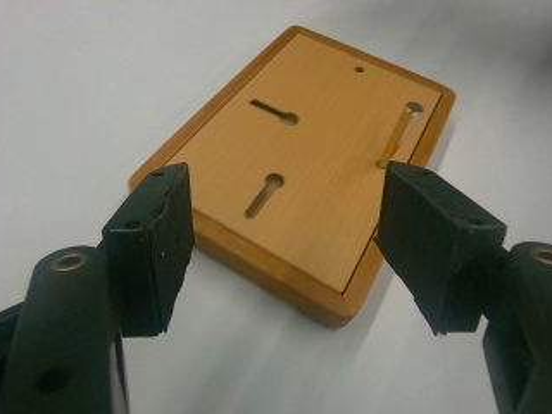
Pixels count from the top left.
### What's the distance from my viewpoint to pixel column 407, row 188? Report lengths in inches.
~4 in

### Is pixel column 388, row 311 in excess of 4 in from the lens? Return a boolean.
true

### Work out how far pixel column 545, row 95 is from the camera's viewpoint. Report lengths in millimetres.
~297 mm

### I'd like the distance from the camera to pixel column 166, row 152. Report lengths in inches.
~8 in

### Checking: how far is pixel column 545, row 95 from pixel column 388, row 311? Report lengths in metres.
~0.24 m

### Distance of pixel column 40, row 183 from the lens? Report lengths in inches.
~8 in

